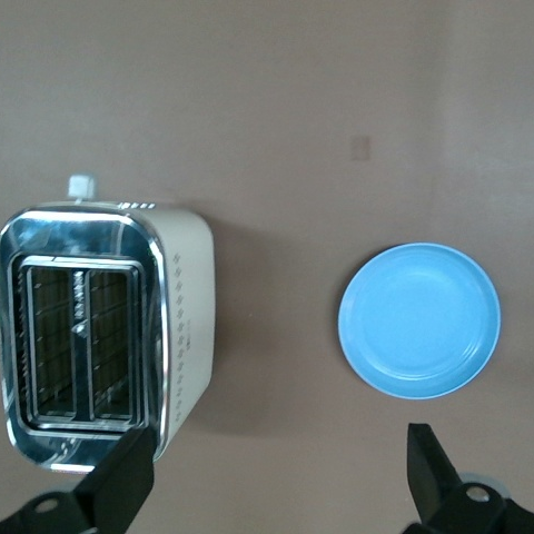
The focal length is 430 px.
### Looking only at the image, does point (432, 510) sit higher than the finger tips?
No.

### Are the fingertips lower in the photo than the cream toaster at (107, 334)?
Yes.

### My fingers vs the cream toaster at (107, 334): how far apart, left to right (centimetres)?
Roughly 18.1 centimetres to the left for the cream toaster at (107, 334).

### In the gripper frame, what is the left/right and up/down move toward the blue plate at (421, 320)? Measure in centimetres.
To line the gripper up with the blue plate at (421, 320) in its own frame, it should move 15.0 centimetres to the right and 3.4 centimetres down.

